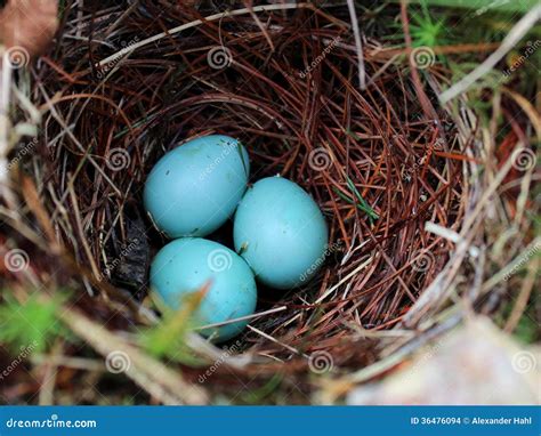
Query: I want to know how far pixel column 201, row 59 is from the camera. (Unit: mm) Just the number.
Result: 212
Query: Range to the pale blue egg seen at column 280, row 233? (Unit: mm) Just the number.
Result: 197
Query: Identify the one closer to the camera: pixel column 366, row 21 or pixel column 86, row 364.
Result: pixel column 86, row 364
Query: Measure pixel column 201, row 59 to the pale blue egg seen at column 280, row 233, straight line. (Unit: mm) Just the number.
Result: 41
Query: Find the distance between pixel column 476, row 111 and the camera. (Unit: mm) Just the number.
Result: 187
